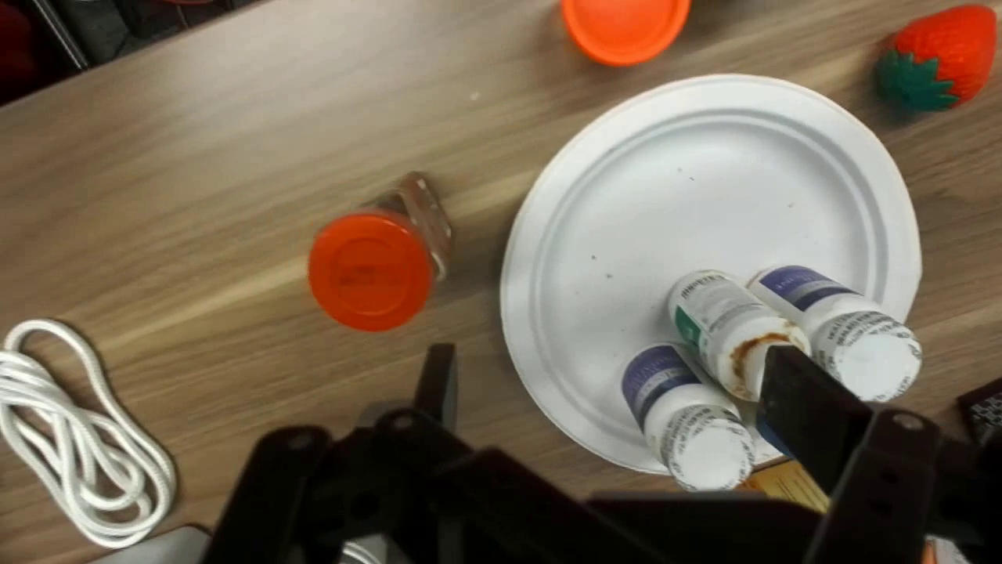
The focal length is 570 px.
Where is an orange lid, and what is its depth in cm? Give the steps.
Location: (370, 265)
Endpoints: (311, 291), (427, 252)
Size in the image = √((427 - 311)² + (291 - 252)²) = 122 px
Actual size ≈ 4.4 cm
Distance from the camera = focal length · actual size / size in the image = 570 · 4.4 / 122 = 20.6 cm
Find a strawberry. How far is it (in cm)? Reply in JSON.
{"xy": [934, 67], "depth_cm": 25.4}
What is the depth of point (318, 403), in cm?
33.7
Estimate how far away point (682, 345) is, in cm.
32.6
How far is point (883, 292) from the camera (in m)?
0.309
